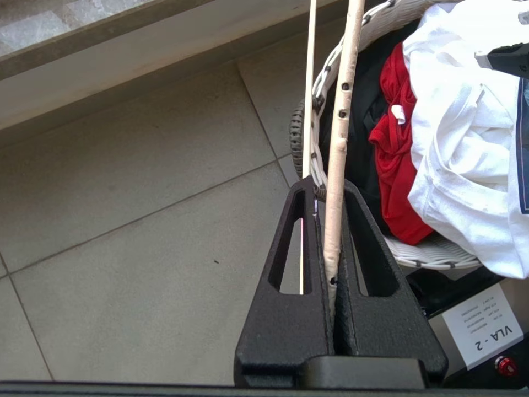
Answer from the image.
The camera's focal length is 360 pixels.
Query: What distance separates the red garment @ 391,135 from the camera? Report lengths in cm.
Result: 44.5 centimeters from the camera.
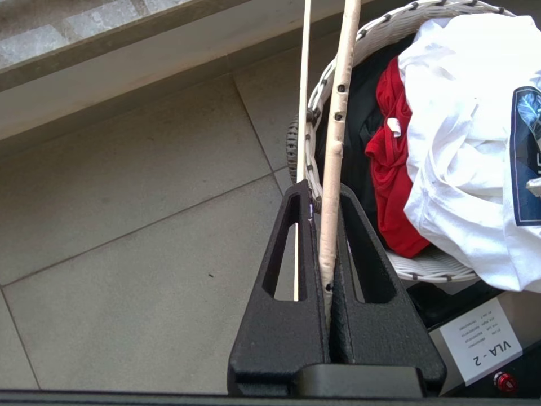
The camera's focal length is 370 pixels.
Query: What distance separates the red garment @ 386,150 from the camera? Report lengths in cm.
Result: 45.6 centimeters from the camera.
